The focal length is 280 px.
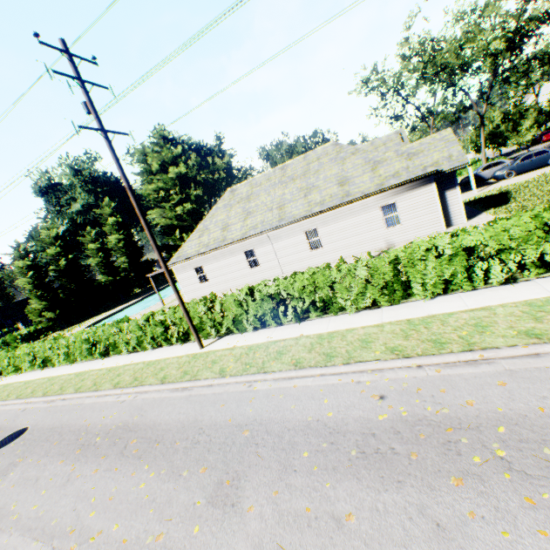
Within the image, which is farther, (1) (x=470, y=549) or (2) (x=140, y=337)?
(2) (x=140, y=337)

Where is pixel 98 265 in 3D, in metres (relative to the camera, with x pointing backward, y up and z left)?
(-43.07, 1.52, 27.23)

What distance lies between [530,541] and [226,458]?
15.2ft

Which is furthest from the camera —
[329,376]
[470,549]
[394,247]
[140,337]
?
[394,247]

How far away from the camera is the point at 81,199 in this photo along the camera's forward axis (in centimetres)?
4852

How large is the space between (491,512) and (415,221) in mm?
15605

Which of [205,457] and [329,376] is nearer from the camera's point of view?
[205,457]

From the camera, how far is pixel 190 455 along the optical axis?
6085 mm

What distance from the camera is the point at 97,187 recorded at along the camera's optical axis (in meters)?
52.2

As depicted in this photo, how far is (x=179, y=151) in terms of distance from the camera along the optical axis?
48282 mm

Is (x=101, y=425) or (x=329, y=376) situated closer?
(x=329, y=376)

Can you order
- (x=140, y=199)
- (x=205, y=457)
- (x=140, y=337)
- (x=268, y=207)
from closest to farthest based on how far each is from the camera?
(x=205, y=457) < (x=140, y=337) < (x=268, y=207) < (x=140, y=199)

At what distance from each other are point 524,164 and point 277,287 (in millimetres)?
26948

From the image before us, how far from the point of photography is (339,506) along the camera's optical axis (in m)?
4.00

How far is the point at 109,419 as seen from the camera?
8.95m

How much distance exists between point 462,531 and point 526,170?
1214 inches

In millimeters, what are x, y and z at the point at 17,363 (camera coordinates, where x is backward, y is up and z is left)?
(-19239, -6028, 17655)

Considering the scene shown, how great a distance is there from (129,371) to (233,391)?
6761 millimetres

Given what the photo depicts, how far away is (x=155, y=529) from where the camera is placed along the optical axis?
4699mm

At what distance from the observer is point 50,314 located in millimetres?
35010

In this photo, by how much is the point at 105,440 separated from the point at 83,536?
304 cm

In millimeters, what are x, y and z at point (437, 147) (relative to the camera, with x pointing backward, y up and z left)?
(-16302, 7472, -9554)

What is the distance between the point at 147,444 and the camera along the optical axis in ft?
23.0
